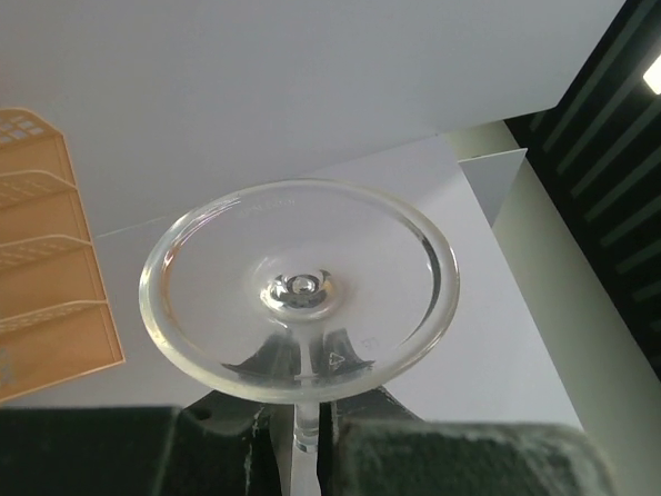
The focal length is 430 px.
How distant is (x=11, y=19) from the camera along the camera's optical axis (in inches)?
19.25

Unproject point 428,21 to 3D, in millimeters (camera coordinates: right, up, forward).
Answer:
(148, 341, 654)

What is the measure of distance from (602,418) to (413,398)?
5.087 feet

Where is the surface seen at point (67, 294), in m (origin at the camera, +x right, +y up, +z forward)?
(-0.341, -0.060, 0.557)

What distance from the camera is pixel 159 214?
2.877 ft

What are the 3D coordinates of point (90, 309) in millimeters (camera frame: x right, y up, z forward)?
(-310, -80, 555)

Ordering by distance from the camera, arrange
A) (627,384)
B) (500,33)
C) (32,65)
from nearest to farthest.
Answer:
(32,65)
(500,33)
(627,384)

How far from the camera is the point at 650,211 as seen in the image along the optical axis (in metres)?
1.78

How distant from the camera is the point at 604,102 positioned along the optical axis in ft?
6.05

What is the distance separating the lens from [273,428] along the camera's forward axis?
0.220 feet

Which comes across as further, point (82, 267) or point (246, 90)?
point (246, 90)

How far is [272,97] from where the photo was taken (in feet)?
2.30

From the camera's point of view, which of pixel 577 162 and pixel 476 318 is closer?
pixel 476 318

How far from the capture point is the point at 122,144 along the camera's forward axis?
69.1cm

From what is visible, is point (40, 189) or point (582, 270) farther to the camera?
point (582, 270)

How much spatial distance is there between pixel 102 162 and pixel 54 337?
30.4cm

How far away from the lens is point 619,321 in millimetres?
1983

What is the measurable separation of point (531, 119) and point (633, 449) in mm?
1649

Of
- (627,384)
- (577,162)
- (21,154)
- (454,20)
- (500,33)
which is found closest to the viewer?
(21,154)

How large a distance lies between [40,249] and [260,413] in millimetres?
577

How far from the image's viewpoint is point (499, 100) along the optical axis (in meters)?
0.88

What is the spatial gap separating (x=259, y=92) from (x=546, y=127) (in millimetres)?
2023

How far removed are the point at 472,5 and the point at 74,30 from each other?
1.790ft
